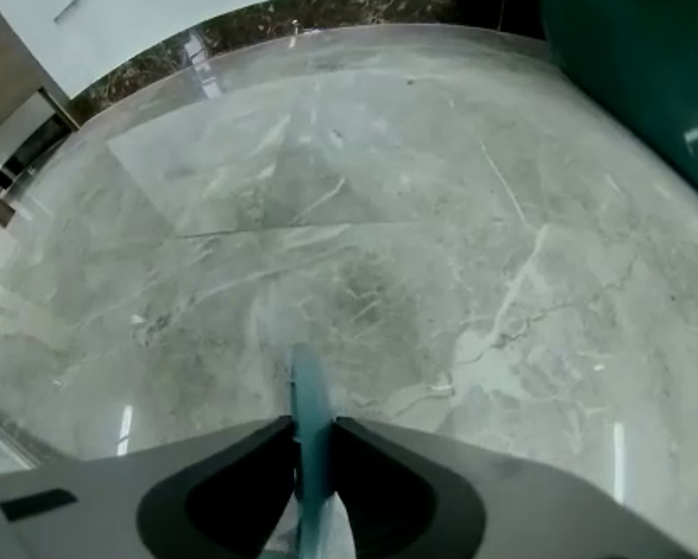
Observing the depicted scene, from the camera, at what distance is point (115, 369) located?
127 millimetres

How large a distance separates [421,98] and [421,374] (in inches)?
11.16

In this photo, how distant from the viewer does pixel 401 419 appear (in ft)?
0.36

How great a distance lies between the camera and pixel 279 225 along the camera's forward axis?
17.4cm

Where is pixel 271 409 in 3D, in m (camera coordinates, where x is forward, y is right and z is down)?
(0.115, -0.038, 0.066)

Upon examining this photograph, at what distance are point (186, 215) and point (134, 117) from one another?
0.46 m

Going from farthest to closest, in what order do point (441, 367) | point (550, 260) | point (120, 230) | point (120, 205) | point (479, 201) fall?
1. point (120, 205)
2. point (120, 230)
3. point (479, 201)
4. point (550, 260)
5. point (441, 367)

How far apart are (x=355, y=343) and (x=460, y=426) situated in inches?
2.61

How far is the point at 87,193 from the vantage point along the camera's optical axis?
0.25 meters

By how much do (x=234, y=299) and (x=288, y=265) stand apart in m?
0.04

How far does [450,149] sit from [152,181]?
0.30 m

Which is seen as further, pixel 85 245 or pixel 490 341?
pixel 85 245

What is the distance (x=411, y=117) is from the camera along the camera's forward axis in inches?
9.22

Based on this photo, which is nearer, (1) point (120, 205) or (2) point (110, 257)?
(2) point (110, 257)

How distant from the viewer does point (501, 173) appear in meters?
0.19

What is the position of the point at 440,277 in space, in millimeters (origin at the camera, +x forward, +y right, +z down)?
(147, 53, -1)

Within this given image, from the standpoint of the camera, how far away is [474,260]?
0.15 meters

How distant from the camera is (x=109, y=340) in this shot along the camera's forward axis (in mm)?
137

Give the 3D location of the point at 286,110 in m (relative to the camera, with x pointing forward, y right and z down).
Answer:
(0.263, -0.066, -0.195)

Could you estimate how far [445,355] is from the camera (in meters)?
0.12

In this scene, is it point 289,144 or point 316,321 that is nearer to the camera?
point 316,321

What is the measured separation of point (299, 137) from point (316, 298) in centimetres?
17.2

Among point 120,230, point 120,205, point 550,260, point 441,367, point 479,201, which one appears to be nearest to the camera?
point 441,367
